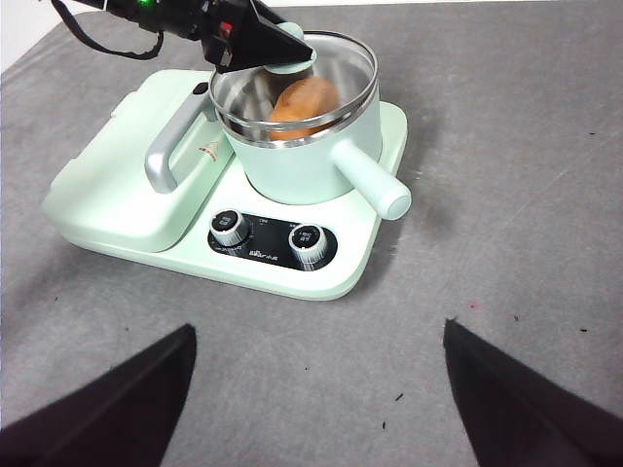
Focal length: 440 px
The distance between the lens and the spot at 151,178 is 427 millimetres.
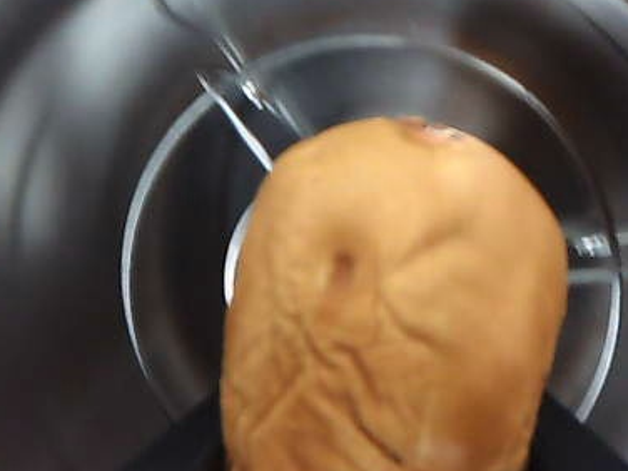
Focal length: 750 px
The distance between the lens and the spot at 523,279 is 91 millimetres.
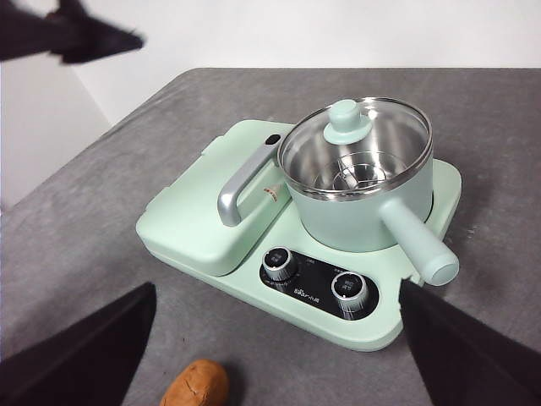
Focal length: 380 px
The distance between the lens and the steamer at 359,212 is 358 millimetres.
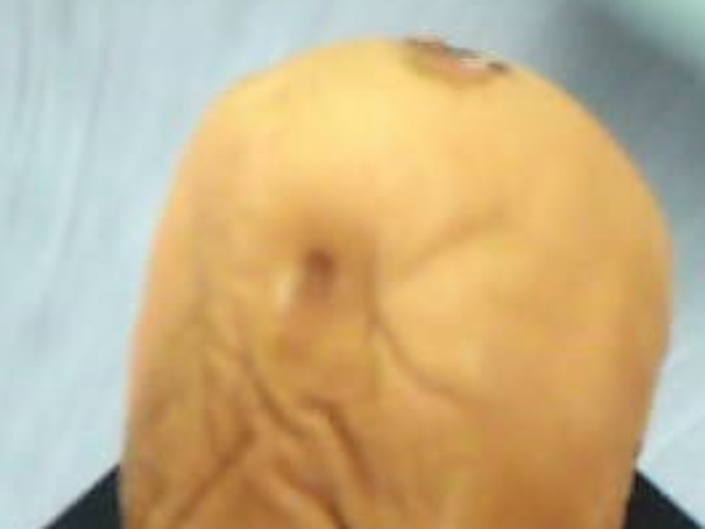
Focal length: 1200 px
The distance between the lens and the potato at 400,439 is 89 millimetres.
